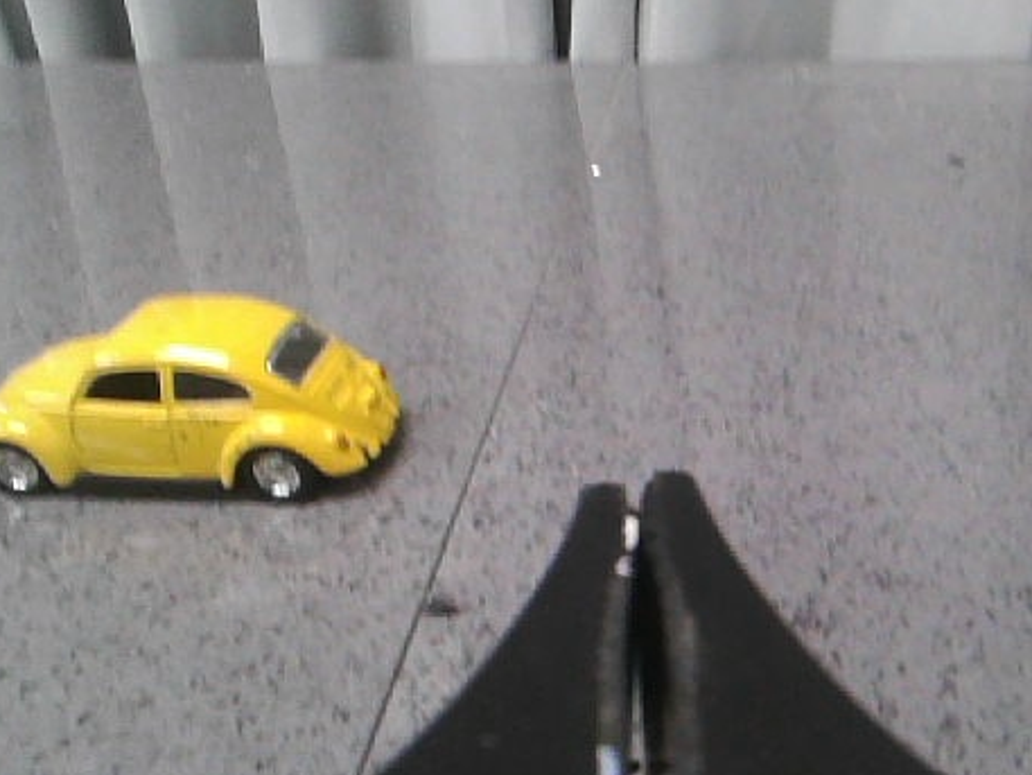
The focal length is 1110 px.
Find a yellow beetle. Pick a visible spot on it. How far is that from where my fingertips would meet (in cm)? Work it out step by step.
Where the fingertips would meet: at (660, 563), depth ≈ 11.7 cm
Yellow beetle: at (204, 387), depth ≈ 27.5 cm
Ahead = object depth − fingertip depth = 27.5 − 11.7 = 15.8 cm
Right of the fingertips ≈ -10.8 cm
Down from the fingertips ≈ 0.0 cm
Straight-line distance = √(ahead² + right² + down²) = √(15.8² + (-10.8)² + 0.0²) = 19.1 cm
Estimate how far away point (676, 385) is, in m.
0.33
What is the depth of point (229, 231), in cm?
45.1
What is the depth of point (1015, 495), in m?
0.28
